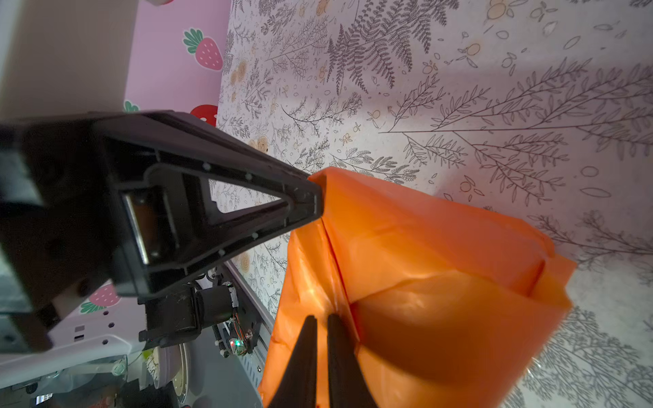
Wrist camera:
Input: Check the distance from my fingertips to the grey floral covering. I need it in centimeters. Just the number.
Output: 18.3
